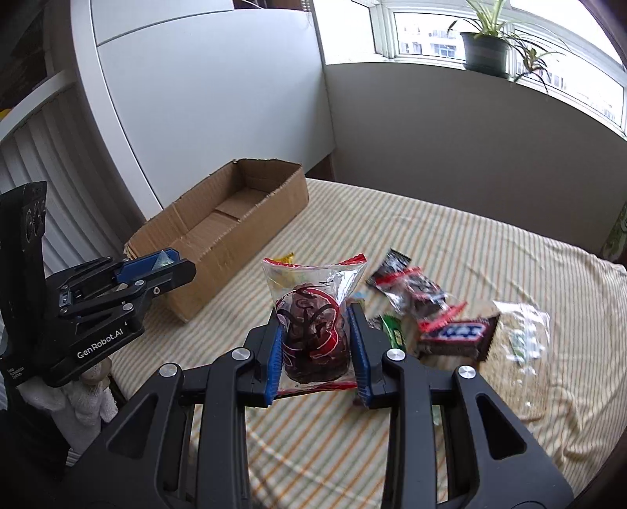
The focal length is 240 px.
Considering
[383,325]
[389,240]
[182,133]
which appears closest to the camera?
[383,325]

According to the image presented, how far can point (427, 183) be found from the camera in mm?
705

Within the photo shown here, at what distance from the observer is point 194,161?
1.330 feet

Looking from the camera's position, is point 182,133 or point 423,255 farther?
point 182,133

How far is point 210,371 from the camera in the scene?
0.067 meters

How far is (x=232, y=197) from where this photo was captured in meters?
0.418

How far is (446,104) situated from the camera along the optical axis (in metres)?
0.506

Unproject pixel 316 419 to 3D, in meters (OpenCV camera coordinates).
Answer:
(0.001, 0.138, 0.157)

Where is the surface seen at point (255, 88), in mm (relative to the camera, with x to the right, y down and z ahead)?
(-137, -366, 458)

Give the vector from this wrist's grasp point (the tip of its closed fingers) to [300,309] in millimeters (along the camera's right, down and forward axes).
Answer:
(-8, -9, -23)

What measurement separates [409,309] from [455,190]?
2.070 ft

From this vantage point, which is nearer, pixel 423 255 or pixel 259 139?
pixel 423 255

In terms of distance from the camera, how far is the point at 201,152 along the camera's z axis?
0.411 meters

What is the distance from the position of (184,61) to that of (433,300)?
52.3 cm

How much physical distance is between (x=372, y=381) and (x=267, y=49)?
0.650m

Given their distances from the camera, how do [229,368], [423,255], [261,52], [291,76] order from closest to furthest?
[229,368]
[423,255]
[261,52]
[291,76]

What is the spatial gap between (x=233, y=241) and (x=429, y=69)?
65.0 cm

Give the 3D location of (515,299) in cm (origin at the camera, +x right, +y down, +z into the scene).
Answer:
(21.8, 5.7, 19.1)

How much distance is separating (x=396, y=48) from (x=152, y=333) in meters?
1.552

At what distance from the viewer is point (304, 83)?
0.579 metres

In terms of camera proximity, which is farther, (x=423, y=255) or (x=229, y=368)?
(x=423, y=255)

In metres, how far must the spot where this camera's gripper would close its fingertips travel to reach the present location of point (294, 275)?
0.027

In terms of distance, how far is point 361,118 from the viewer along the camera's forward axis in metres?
0.680

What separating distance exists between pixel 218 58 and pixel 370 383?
1.808 ft

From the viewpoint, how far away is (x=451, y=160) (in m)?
0.607

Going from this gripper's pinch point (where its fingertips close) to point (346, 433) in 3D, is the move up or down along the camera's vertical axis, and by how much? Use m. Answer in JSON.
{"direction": "down", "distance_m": 0.108}

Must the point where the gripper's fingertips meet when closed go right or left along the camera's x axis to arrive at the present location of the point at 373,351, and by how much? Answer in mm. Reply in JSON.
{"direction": "right", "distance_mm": 20}
